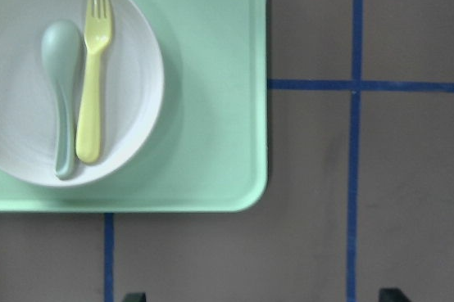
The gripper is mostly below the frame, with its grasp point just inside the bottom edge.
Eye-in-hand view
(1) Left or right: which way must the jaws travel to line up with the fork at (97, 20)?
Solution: Left.
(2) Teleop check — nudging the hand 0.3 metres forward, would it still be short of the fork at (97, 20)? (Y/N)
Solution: N.
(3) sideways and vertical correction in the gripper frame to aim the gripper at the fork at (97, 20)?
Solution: Left 0.142 metres; up 0.172 metres.
